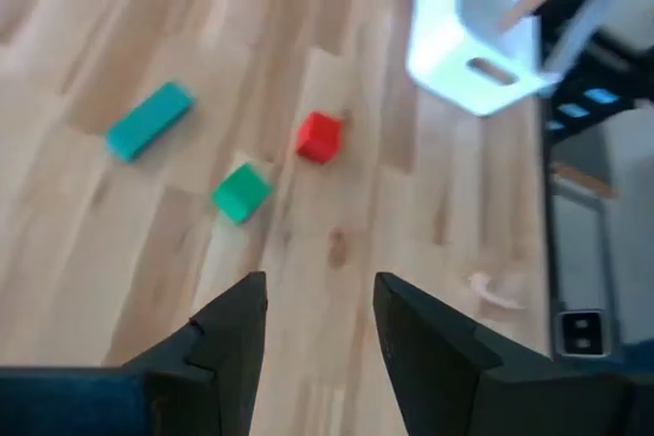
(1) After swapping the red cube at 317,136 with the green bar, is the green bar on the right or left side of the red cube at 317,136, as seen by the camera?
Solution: Right.
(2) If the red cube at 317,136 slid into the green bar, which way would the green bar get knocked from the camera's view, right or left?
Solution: Left.
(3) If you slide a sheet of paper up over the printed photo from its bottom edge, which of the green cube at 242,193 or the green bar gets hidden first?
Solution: The green cube.
